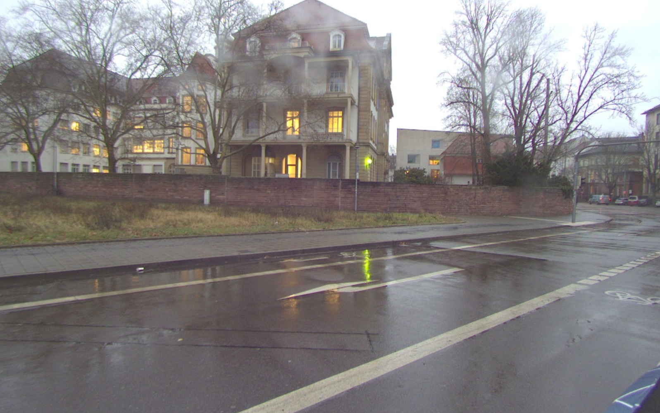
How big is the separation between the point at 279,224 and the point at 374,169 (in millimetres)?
35657

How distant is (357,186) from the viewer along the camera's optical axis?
30451 millimetres

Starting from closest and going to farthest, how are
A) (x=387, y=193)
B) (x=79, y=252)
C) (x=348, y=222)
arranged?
(x=79, y=252) → (x=348, y=222) → (x=387, y=193)

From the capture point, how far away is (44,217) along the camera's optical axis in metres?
12.4

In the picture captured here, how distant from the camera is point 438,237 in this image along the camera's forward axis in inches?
622

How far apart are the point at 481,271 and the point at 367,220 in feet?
35.4

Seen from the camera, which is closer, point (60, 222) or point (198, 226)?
point (60, 222)

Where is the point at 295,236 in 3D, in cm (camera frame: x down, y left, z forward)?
(93, 113, 1330)

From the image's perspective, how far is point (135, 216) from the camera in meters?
14.1

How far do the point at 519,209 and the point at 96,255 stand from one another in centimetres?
3276

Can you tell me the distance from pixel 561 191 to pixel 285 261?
35.8 m

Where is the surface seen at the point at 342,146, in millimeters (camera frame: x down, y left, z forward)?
(-6053, -1268, 43366)

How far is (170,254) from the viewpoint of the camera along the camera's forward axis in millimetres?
9094

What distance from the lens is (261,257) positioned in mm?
9981

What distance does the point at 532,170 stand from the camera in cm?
3314

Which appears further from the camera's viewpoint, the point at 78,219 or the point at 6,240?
the point at 78,219

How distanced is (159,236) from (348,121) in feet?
102

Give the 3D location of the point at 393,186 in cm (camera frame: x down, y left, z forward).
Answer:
(-143, -464, 3090)

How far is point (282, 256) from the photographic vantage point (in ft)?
34.3

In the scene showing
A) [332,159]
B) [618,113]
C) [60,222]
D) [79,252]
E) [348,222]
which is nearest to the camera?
[79,252]

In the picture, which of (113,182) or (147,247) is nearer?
(147,247)

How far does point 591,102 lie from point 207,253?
35243 mm

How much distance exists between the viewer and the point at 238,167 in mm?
45687
